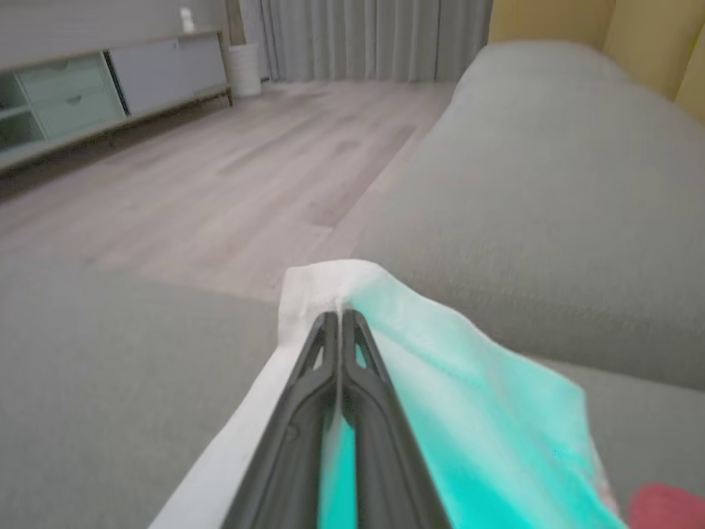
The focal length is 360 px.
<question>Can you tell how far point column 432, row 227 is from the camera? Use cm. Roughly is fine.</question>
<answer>43 centimetres</answer>
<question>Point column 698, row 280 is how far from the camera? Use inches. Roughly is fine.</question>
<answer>13 inches</answer>
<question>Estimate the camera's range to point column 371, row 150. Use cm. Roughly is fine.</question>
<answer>174 centimetres</answer>
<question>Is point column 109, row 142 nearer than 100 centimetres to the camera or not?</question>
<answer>no</answer>
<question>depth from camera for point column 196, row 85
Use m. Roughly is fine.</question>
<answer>2.34 metres</answer>
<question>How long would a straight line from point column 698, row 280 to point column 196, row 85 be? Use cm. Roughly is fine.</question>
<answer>266 centimetres</answer>
